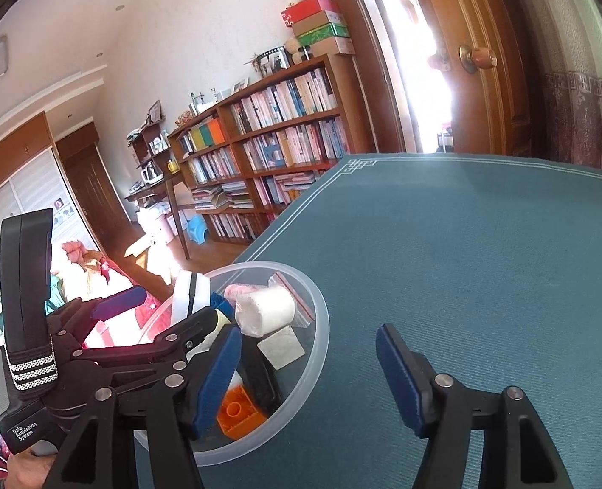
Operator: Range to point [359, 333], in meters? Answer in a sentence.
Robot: The range from the camera to point [359, 333] is 0.209 m.
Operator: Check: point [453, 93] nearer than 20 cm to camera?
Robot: No.
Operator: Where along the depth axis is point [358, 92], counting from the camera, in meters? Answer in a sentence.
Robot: The distance between the lens and point [358, 92] is 1.059 m.
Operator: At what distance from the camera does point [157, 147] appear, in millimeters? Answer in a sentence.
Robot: The estimated depth of point [157, 147] from the camera is 2177 mm.
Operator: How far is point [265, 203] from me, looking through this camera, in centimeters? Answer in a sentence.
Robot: In camera coordinates, point [265, 203] has a depth of 169.8 cm.
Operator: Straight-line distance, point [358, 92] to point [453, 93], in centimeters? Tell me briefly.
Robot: Straight-line distance, point [358, 92] to point [453, 93]: 75.7 cm.
